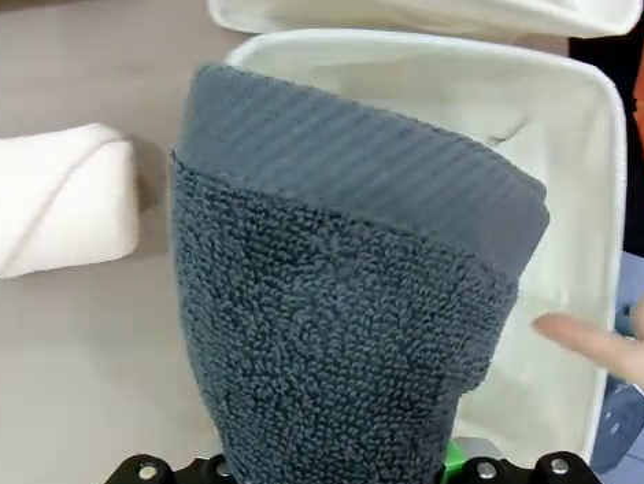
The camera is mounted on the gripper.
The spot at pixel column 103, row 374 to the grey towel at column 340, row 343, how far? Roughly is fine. 0.27m
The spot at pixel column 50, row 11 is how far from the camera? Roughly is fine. 0.26m
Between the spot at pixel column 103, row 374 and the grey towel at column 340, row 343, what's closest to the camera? the grey towel at column 340, row 343
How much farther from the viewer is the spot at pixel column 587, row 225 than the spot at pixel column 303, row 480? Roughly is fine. 0.19m
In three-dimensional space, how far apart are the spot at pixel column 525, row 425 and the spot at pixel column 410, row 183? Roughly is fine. 0.30m
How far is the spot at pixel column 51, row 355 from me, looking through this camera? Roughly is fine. 0.29m
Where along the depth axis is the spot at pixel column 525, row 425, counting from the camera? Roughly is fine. 0.32m
